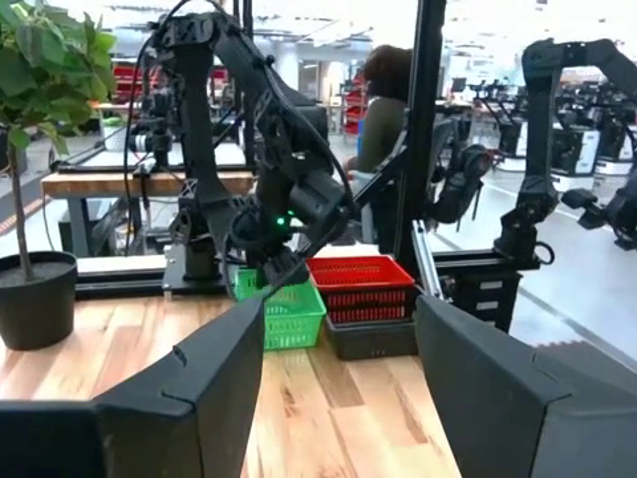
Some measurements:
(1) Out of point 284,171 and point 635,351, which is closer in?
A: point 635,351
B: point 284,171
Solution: B
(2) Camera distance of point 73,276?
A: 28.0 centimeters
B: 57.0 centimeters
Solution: B
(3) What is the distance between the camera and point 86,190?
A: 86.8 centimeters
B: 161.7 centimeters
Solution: B
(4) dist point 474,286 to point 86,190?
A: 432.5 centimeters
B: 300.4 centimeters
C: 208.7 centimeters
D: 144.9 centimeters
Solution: D
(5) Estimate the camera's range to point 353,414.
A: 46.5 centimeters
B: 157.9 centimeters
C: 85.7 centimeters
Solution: A
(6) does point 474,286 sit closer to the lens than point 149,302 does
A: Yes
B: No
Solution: B
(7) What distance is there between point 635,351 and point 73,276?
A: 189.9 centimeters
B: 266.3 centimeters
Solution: B
